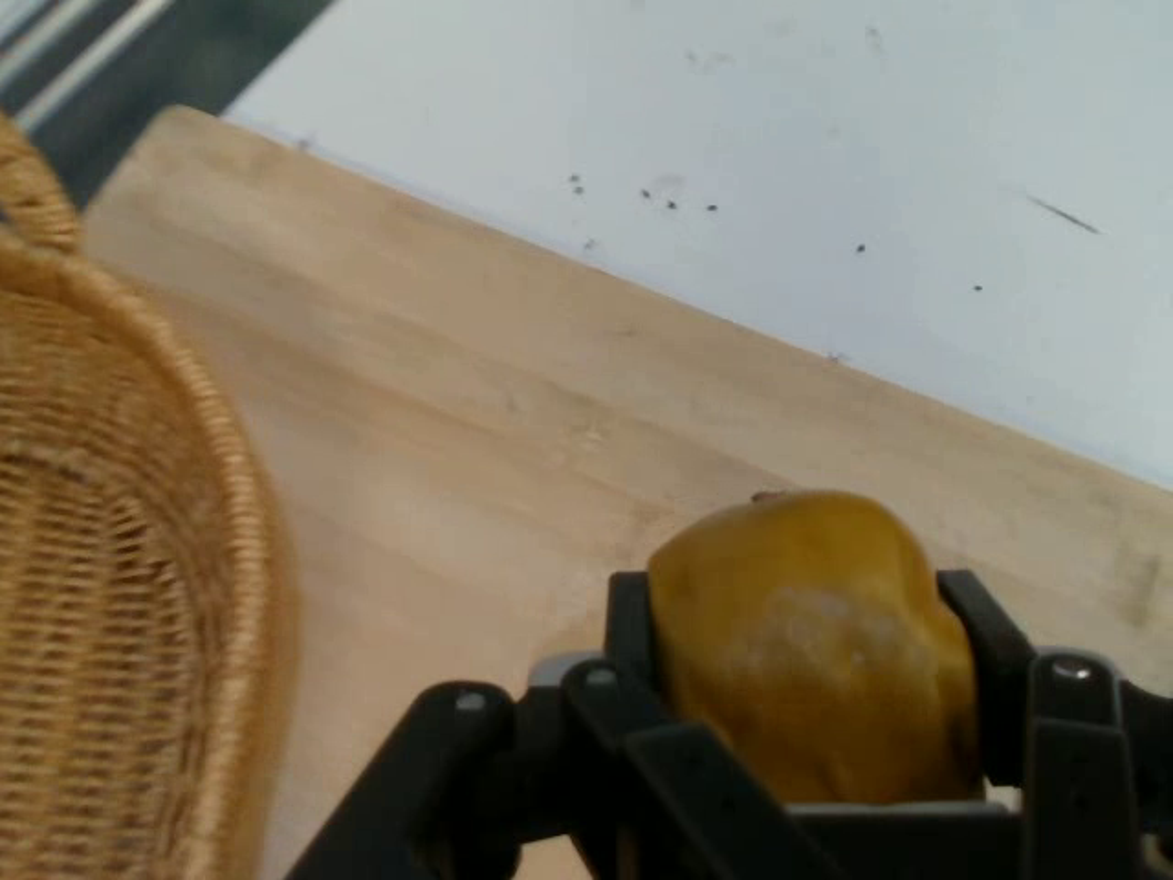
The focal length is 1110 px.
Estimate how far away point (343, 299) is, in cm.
39.1
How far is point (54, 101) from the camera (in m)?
0.481
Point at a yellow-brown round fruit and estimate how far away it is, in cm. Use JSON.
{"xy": [807, 642], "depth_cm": 14.5}
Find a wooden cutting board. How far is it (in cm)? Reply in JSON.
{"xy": [460, 422], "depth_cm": 37.0}
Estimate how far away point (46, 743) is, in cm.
32.4
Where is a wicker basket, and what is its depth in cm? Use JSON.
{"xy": [110, 552], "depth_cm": 34.7}
